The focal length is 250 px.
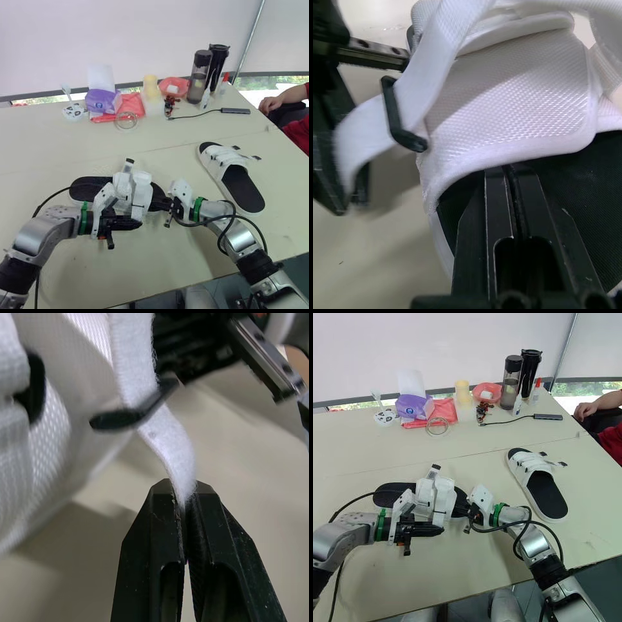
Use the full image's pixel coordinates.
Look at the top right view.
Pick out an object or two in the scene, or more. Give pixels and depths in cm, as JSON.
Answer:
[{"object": "black insole", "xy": [600, 212], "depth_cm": 9.0}]

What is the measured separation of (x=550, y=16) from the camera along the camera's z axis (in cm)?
10.4

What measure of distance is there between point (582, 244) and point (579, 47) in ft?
0.29

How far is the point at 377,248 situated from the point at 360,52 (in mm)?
102

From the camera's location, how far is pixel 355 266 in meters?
0.11

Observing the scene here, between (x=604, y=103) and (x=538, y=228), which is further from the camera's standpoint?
(x=604, y=103)

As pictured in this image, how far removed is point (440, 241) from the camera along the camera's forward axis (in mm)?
92

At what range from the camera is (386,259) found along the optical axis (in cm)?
11.4

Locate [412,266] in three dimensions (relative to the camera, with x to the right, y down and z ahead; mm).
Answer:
(-24, 49, 111)

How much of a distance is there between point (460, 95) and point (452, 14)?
3.2 cm

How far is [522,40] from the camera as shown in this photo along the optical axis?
111 mm

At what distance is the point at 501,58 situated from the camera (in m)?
0.11

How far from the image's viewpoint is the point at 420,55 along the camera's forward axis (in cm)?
8.8

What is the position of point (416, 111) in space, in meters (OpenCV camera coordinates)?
(-0.017, -0.015, 0.087)

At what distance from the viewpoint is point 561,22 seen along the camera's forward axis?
10.7 centimetres

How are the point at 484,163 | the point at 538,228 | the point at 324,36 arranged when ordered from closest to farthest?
the point at 538,228 < the point at 484,163 < the point at 324,36

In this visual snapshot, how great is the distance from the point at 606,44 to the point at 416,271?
0.417 ft
